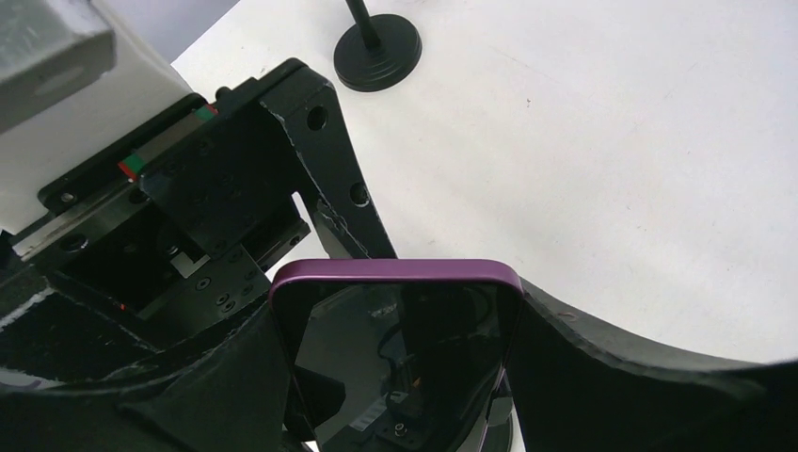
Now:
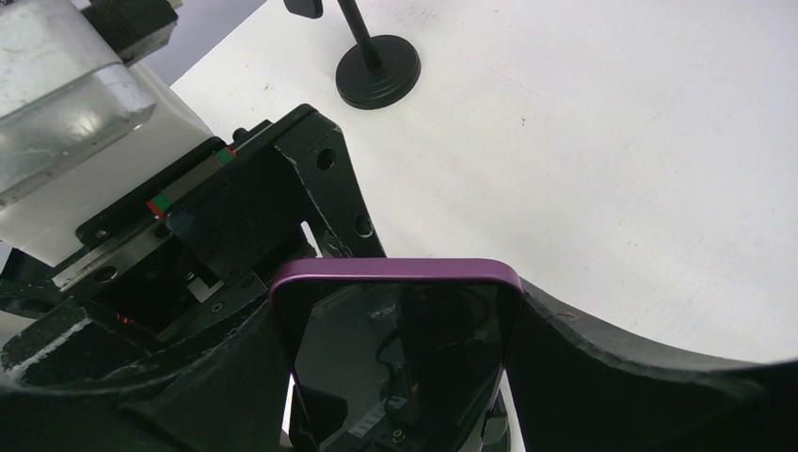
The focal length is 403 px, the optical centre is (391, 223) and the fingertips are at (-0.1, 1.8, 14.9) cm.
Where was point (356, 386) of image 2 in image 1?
[357, 381]
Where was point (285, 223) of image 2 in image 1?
[275, 193]
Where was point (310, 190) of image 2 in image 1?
[300, 153]
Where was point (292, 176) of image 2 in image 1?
[280, 137]
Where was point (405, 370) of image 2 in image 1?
[406, 366]
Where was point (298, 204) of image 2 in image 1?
[288, 171]
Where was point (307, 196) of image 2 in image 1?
[297, 159]
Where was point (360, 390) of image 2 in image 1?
[361, 385]
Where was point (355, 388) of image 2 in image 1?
[355, 383]
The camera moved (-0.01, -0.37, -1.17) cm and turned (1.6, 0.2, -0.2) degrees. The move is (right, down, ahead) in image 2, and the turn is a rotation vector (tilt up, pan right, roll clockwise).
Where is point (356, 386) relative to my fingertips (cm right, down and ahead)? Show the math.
Match in image 1: (357, 381)
Lens distortion: small
Without the rotation = (357, 381) rotated by (-1.6, -0.2, 0.2) degrees = (355, 394)
Parallax in y = 394 - 386 = 8 px, too small to triangulate
Depth by eye ≈ 13.4 cm
Right of the camera = (x - centre x) · depth / focal length = (356 - 391) · 13.4 / 403 = -1.2 cm
Down from the camera = (y - centre y) · depth / focal length = (386 - 223) · 13.4 / 403 = 5.4 cm
From the fingertips = (right, down, depth) - fingertips = (-1.2, 5.4, 13.4) - (-0.1, 1.8, 14.9) = (-1.1, 3.6, -1.5) cm
Between the fingers? maybe
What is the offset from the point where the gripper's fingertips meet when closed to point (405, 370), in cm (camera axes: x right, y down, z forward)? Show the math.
Match in image 1: (406, 366)
Lens distortion: small
Without the rotation = (406, 366) rotated by (-1.6, -0.2, 0.2) degrees = (404, 379)
Parallax in y = 379 - 370 = 9 px, too small to triangulate
Depth by eye ≈ 12.9 cm
Right of the camera = (x - centre x) · depth / focal length = (405 - 391) · 12.9 / 403 = 0.4 cm
Down from the camera = (y - centre y) · depth / focal length = (370 - 223) · 12.9 / 403 = 4.7 cm
From the fingertips = (right, down, depth) - fingertips = (0.4, 4.7, 12.9) - (-0.1, 1.8, 14.9) = (0.5, 2.9, -2.0) cm
Between the fingers? maybe
